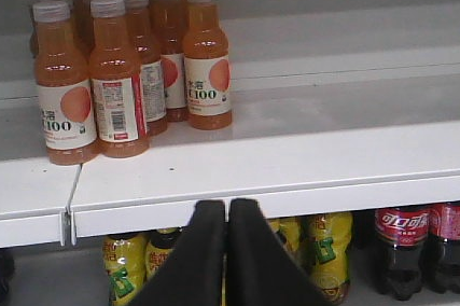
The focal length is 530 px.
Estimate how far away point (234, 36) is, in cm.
89.3
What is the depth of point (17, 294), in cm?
90.0
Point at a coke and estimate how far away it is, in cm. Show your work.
Position in the image: (402, 226)
Edges: (377, 252), (420, 252)
Apparent size = 420 − 377 = 43 px
True size ≈ 6.3 cm
Depth = focal length × true size ÷ apparent size = 530 × 6.3 ÷ 43 = 77.7 cm
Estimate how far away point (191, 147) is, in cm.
70.8
